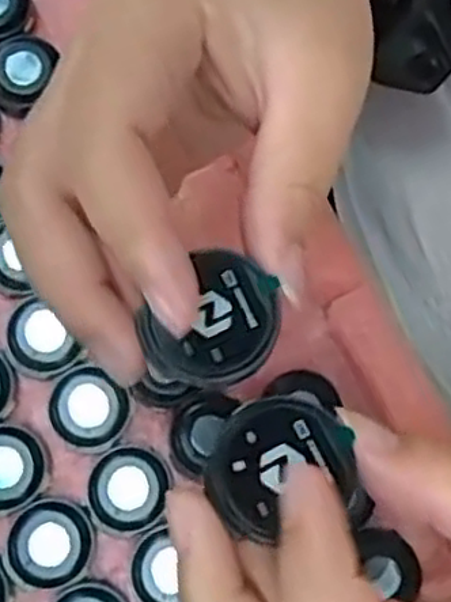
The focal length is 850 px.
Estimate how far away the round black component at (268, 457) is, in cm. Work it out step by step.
Edge pixels: (204, 489), (366, 490)
Physical span ≈ 3.3 cm
Span in the image = √((366 - 204)² + (490 - 489)²) = 162 px
Depth = focal length · physical span / span in the image = 850 · 3.3 / 162 = 17.3 cm
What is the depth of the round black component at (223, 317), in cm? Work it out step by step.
Edge pixels: (136, 319), (281, 319)
Physical span ≈ 3.2 cm
Span in the image = 281 - 136 = 145 px
Depth = focal length · physical span / span in the image = 850 · 3.2 / 145 = 18.8 cm
